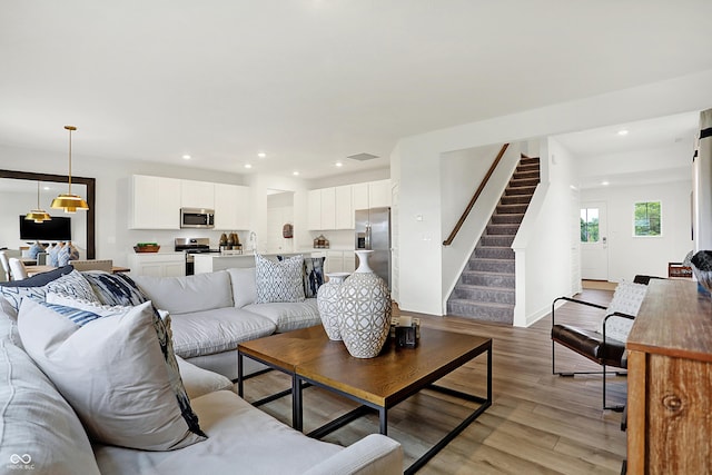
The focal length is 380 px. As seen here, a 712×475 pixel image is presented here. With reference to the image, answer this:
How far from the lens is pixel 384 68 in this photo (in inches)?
123

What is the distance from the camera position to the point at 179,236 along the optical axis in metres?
7.28

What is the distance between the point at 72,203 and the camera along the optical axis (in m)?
4.46

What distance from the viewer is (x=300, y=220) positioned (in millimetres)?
8641

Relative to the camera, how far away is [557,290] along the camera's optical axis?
587 centimetres

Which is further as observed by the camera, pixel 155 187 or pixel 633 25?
pixel 155 187

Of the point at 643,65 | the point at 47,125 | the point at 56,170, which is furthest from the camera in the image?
the point at 56,170

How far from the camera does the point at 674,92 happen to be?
336 centimetres

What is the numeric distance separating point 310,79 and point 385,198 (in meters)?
3.99

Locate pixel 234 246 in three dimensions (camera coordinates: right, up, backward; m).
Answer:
(-2.29, -0.17, -7.09)

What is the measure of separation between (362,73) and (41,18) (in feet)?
7.23

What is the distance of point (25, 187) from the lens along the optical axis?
5.70 metres

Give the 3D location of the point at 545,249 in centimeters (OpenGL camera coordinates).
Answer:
(267, -17, -530)

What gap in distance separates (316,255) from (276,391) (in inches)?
207

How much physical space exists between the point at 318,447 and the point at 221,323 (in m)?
1.86

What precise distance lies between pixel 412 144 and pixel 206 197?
423 centimetres

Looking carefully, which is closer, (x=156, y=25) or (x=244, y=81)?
(x=156, y=25)

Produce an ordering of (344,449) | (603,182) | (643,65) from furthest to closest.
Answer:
1. (603,182)
2. (643,65)
3. (344,449)

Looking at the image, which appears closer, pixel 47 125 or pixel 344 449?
pixel 344 449

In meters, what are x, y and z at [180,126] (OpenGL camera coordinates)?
(-2.16, 1.37, -4.63)

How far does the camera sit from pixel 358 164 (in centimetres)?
714

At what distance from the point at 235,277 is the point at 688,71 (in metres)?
4.39

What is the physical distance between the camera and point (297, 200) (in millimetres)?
8602
